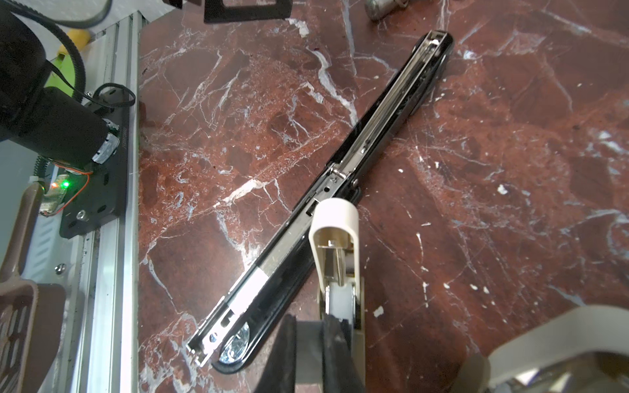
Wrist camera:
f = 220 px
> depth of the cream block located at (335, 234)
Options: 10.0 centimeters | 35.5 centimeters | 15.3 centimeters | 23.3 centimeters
10.0 centimeters
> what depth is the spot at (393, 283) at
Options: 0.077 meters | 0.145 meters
0.145 meters
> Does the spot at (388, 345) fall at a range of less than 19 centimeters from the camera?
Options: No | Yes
Yes
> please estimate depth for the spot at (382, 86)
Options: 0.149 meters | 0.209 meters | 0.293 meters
0.209 meters
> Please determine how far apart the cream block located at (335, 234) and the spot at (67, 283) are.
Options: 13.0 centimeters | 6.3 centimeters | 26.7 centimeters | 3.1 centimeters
26.7 centimeters
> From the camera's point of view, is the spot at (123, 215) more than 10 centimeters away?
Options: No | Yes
Yes
